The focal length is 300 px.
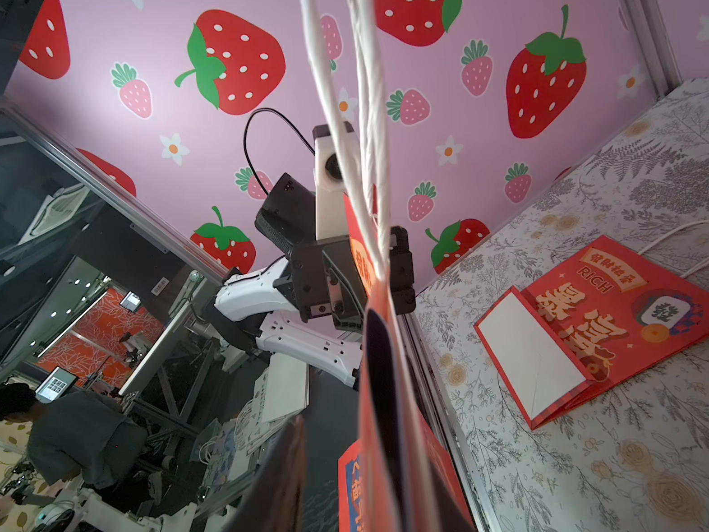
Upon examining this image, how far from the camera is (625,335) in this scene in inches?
17.09

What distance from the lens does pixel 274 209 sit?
335 millimetres

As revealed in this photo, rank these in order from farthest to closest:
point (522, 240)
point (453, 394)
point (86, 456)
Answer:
point (86, 456)
point (522, 240)
point (453, 394)

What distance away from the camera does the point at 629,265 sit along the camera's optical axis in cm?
48.3

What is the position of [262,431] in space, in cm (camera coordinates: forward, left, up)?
(87.5, 26.8, -44.3)

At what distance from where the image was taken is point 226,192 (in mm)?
710

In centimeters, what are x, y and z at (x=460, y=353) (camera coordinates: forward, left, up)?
(60.8, -20.6, -16.0)

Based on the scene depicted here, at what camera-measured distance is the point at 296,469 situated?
88 millimetres

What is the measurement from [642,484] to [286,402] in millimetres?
727

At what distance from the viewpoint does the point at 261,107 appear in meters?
0.633

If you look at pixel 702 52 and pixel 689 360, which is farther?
pixel 702 52

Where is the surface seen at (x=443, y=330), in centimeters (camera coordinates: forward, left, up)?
(67.4, -19.1, -13.0)

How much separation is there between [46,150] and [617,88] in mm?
1237

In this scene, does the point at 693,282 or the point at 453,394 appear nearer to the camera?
the point at 693,282

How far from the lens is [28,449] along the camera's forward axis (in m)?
1.846

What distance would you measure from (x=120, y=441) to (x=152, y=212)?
2256 millimetres

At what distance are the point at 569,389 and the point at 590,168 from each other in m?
0.467

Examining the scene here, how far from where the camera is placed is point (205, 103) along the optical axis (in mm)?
621

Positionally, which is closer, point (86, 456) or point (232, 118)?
point (232, 118)

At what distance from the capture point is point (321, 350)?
544mm

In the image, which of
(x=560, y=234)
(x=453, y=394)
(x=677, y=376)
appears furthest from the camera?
(x=560, y=234)

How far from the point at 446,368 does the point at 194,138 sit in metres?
0.700

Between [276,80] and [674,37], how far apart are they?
77.3 cm
